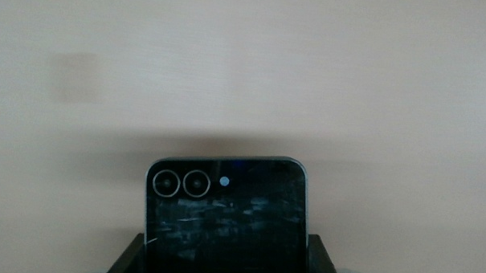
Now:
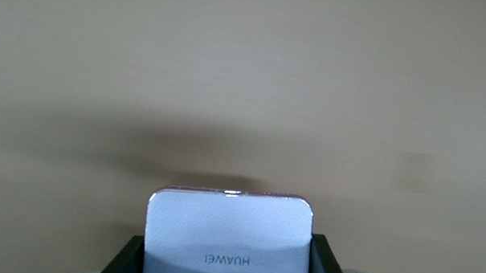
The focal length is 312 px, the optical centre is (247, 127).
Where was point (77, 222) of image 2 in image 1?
out of view
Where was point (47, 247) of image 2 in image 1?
out of view
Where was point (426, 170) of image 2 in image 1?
[83, 75]
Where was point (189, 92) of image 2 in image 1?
out of view
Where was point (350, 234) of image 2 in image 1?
out of view
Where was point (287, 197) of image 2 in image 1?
moved
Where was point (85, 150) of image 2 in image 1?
out of view
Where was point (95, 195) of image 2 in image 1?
out of view
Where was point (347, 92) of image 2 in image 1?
out of view
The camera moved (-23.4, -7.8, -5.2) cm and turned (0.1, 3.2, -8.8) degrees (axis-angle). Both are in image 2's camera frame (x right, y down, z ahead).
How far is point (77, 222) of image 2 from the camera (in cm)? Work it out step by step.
In image 1: out of view, so can't triangulate
Depth by eye ≈ 20.0 cm
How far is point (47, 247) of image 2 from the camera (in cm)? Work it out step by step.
In image 1: out of view, so can't triangulate
Depth by eye ≈ 19.9 cm
